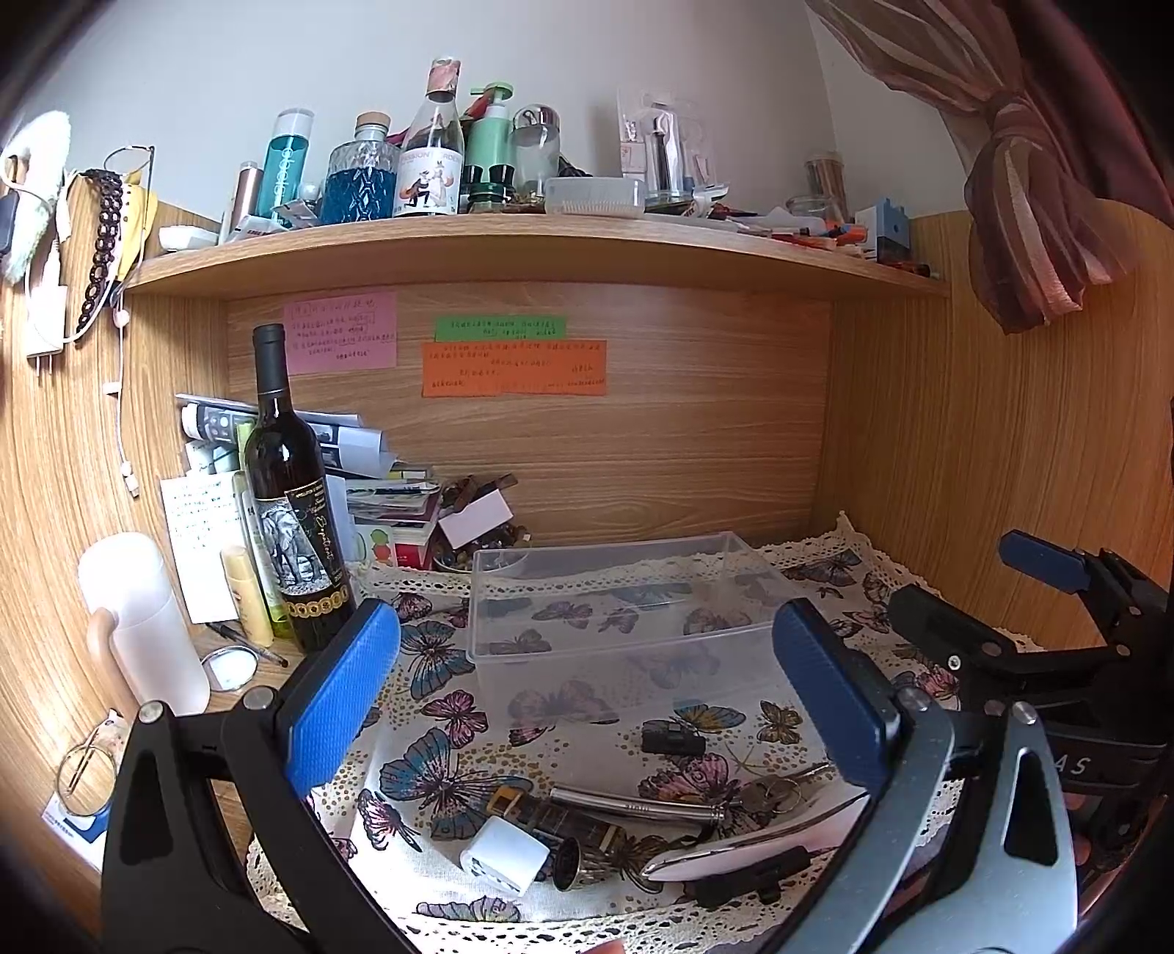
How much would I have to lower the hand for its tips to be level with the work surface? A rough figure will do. 183 millimetres
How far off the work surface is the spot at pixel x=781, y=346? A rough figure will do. 253 millimetres
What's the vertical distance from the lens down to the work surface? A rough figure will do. 258 millimetres
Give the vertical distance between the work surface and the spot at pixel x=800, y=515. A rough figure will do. 17 millimetres
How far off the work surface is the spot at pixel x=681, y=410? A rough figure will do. 165 millimetres
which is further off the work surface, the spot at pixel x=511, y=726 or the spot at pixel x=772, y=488 The spot at pixel x=772, y=488
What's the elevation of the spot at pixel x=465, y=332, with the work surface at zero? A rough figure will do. 254 millimetres
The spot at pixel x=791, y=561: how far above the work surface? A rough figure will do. 0 millimetres
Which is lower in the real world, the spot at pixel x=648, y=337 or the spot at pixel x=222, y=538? The spot at pixel x=222, y=538
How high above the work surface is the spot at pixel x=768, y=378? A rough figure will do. 209 millimetres
